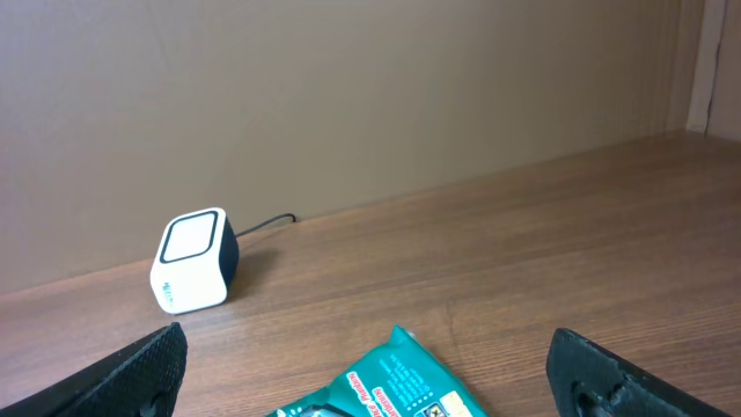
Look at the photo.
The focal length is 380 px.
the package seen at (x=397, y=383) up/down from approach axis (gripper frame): 16 cm down
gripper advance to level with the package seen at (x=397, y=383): 12 cm
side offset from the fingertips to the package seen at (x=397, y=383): 2 cm right
